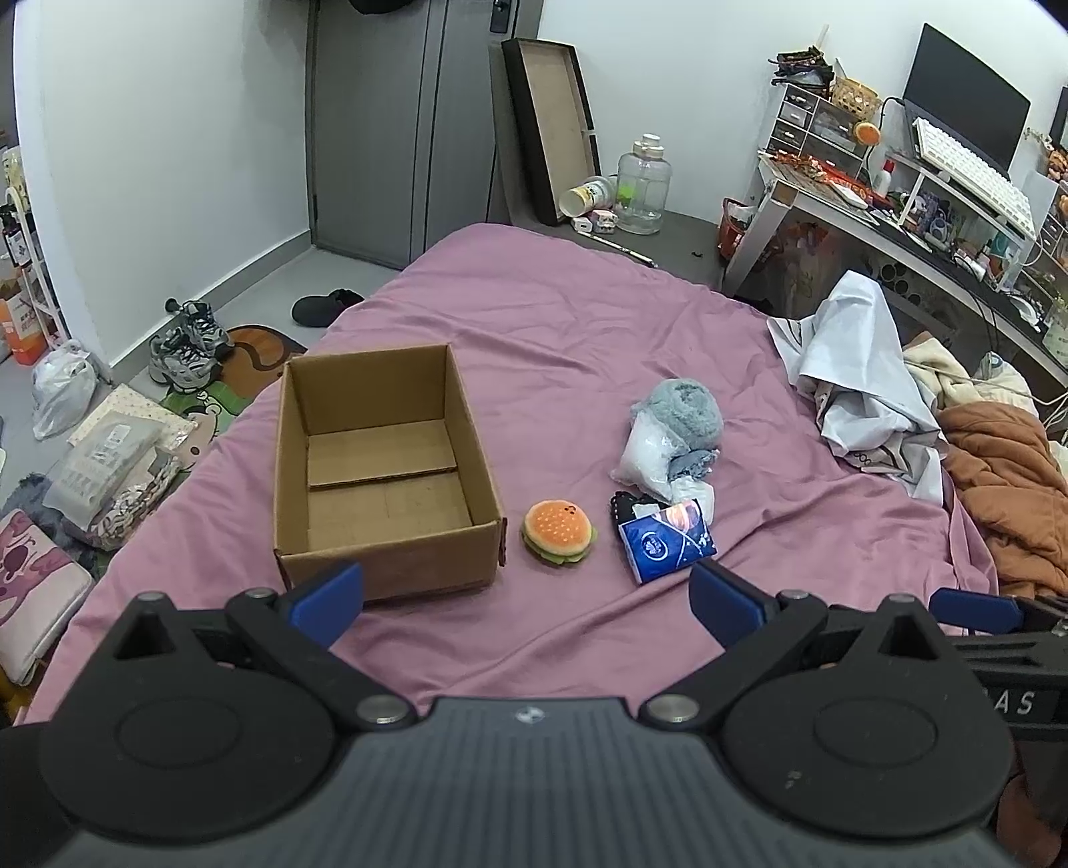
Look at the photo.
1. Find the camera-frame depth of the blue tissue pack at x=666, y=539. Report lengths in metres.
It's roughly 0.390 metres from the lens.
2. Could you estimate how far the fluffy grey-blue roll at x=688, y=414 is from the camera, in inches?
It's roughly 17.7 inches from the lens.
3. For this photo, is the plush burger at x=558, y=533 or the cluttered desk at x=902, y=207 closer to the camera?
The plush burger is nearer the lens.
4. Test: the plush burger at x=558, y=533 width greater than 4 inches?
No.
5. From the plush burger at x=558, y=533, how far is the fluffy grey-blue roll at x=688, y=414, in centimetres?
Around 16.9 centimetres.
